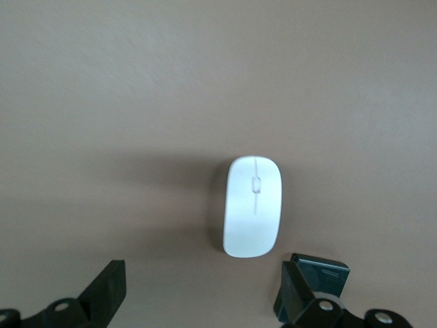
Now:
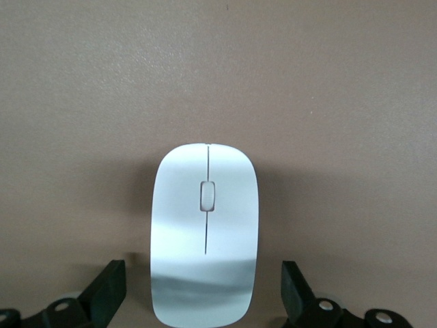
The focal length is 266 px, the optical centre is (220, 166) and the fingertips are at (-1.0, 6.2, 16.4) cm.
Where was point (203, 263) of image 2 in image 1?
[253, 219]
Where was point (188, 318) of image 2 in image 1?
[242, 251]
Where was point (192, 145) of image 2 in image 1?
[246, 157]
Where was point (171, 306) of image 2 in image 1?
[235, 244]
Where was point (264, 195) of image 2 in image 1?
[283, 183]
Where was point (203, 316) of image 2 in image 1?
[250, 250]
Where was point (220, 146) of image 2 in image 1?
[261, 157]
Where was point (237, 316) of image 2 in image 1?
[268, 249]
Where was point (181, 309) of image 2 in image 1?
[239, 245]
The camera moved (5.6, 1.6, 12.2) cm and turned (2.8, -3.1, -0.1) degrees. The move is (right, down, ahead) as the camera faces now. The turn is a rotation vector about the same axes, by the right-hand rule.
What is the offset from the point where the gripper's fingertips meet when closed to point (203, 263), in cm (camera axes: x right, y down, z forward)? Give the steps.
Match in image 1: (253, 219)
Lens distortion: small
Without the rotation = (253, 219) rotated by (-2.8, 3.1, 0.1) degrees = (268, 233)
Shift in x = 268 - 203 = 65 px
Pixels from centre = 268 - 220 = 48 px
Depth = (focal length · move right - pixels from centre · move ahead) / shift = (266 · 5.6 - 48 · 12.2) / 65 = (1489.6 - 585.6) / 65 = 904 / 65 = 13.9 cm
Right of the camera = (x - centre x) · depth / focal length = (203 - 220) · 13.9 / 266 = -0.9 cm
Down from the camera = (y - centre y) · depth / focal length = (263 - 166) · 13.9 / 266 = 5.1 cm
From the fingertips = (right, down, depth) - fingertips = (-0.9, 5.1, 13.9) - (-1.0, 6.2, 16.4) = (0.1, -1.1, -2.5) cm
Would the fingertips close on that exact spot? maybe
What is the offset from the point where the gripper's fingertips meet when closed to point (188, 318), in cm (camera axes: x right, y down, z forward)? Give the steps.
Match in image 1: (242, 251)
Lens distortion: small
Without the rotation = (242, 251) rotated by (-2.8, 3.1, 0.1) degrees = (257, 266)
Shift in x = 257 - 188 = 69 px
Pixels from centre = 257 - 220 = 37 px
Depth = (focal length · move right - pixels from centre · move ahead) / shift = (266 · 5.6 - 37 · 12.2) / 69 = (1489.6 - 451.4) / 69 = 1038.2 / 69 = 15.0 cm
Right of the camera = (x - centre x) · depth / focal length = (188 - 220) · 15.0 / 266 = -1.8 cm
Down from the camera = (y - centre y) · depth / focal length = (318 - 166) · 15.0 / 266 = 8.6 cm
From the fingertips = (right, down, depth) - fingertips = (-1.8, 8.6, 15.0) - (-1.0, 6.2, 16.4) = (-0.8, 2.4, -1.4) cm
Would the fingertips close on that exact spot? no
